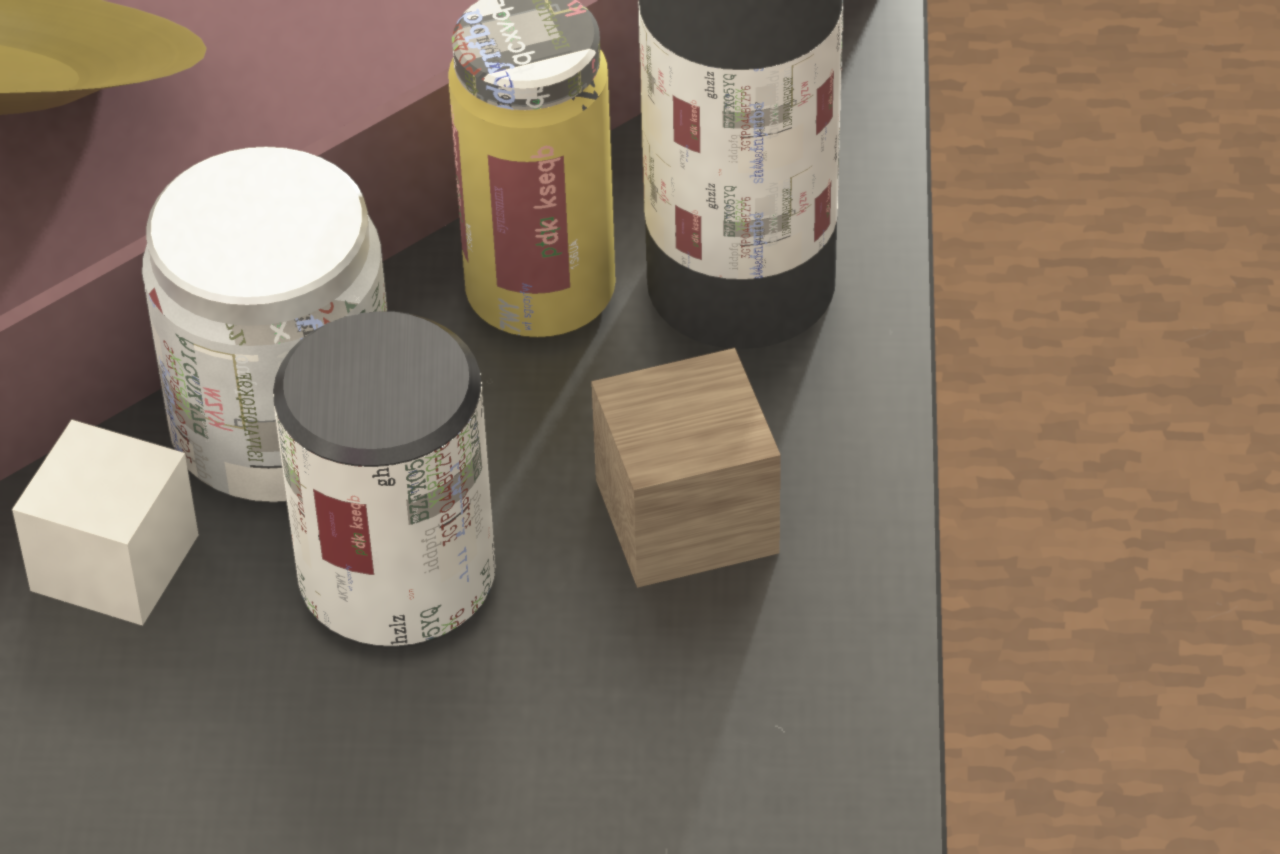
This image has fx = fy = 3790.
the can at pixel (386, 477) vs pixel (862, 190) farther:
Pixel (862, 190).
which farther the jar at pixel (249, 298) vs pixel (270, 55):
Pixel (270, 55).
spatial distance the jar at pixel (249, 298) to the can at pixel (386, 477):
0.09 meters.
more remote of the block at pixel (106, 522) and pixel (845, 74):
Pixel (845, 74).
